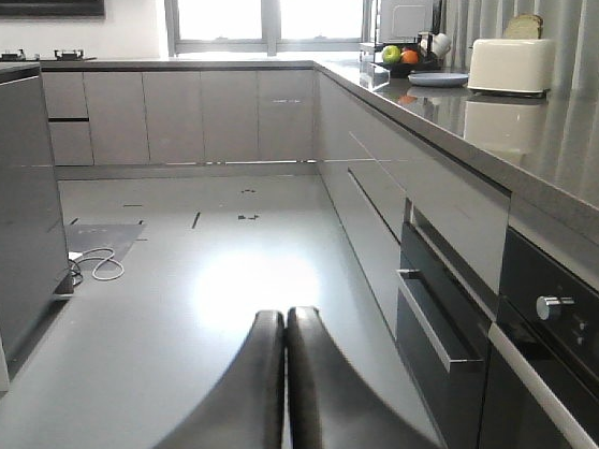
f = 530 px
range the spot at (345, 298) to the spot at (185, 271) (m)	0.71
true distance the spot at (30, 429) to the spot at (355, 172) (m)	1.42
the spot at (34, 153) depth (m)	1.74
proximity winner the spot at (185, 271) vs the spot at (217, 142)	spot at (185, 271)
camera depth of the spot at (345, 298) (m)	2.02
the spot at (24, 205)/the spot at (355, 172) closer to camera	spot at (24, 205)
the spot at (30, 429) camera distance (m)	1.37
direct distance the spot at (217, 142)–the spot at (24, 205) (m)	2.07
